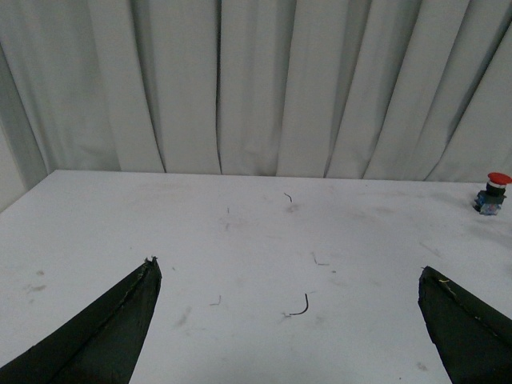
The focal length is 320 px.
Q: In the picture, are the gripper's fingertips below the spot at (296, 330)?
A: no
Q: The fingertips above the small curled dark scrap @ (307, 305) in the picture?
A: yes
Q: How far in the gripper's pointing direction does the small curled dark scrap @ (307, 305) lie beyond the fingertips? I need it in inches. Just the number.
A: 8.2
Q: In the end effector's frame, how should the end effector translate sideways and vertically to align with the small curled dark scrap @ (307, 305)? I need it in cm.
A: 5.8 right, then 25.8 down
